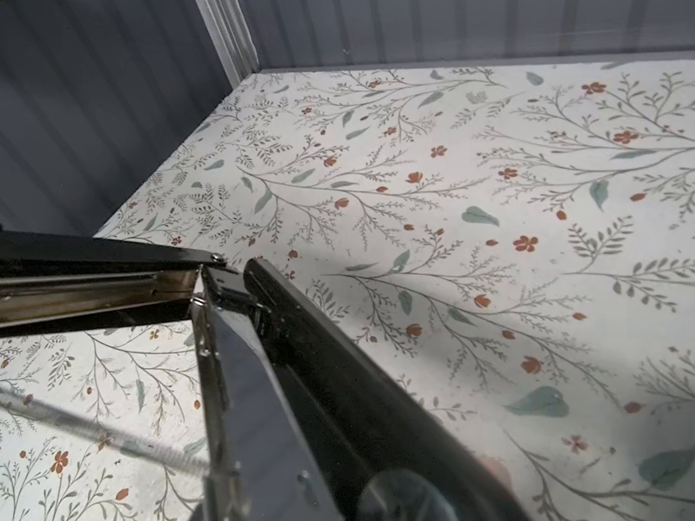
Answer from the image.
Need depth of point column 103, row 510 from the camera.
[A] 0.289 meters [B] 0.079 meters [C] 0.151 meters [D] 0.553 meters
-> [A]
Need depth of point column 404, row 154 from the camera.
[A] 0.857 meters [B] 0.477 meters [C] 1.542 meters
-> [B]
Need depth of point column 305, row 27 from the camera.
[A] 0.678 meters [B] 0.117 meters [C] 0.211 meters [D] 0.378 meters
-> [A]
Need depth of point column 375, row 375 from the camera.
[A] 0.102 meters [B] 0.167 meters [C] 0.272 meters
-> [A]
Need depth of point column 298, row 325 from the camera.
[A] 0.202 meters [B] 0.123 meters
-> [B]
